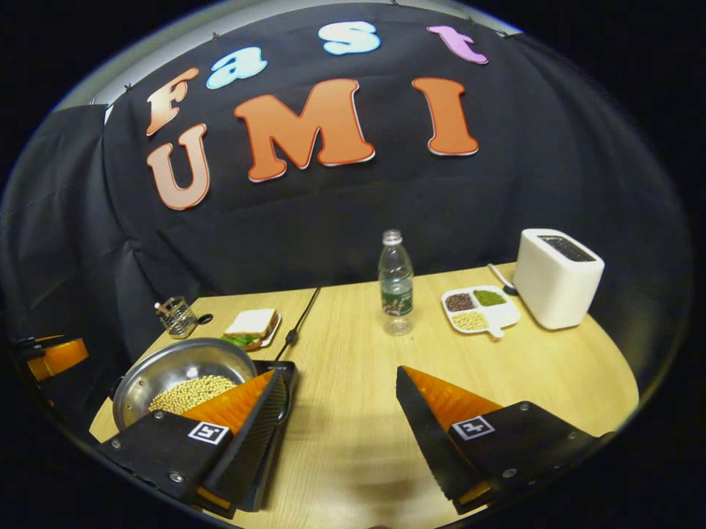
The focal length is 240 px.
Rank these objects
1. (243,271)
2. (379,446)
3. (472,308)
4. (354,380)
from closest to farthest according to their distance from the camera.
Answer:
1. (379,446)
2. (354,380)
3. (472,308)
4. (243,271)

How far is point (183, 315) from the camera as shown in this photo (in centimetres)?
51.9

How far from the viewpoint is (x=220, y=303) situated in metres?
0.657

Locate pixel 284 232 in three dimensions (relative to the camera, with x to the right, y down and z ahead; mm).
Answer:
(-206, -111, 689)

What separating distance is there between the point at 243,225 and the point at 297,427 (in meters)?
0.653

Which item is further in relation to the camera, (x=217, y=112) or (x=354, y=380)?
(x=217, y=112)

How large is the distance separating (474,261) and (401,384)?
0.682m

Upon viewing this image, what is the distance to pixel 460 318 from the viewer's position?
0.420 metres

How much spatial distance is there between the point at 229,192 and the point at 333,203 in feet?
1.120

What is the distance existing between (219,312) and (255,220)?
0.341m

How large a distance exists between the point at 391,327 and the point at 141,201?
1.046m

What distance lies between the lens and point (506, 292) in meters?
0.472

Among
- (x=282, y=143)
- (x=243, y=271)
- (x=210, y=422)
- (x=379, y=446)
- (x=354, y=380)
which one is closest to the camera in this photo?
(x=210, y=422)

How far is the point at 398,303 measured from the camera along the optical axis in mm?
402

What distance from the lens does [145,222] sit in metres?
0.673

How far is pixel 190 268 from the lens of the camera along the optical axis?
78.4 cm

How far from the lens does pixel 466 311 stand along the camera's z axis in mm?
435

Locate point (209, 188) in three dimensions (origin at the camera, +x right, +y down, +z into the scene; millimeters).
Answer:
(-462, -289, 631)

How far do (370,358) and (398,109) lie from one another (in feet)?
2.339

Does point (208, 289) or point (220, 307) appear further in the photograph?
point (208, 289)

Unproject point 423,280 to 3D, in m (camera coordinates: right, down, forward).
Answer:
(0.189, 0.047, 0.612)

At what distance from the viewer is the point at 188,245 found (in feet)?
2.356

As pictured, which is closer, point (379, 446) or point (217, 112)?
point (379, 446)
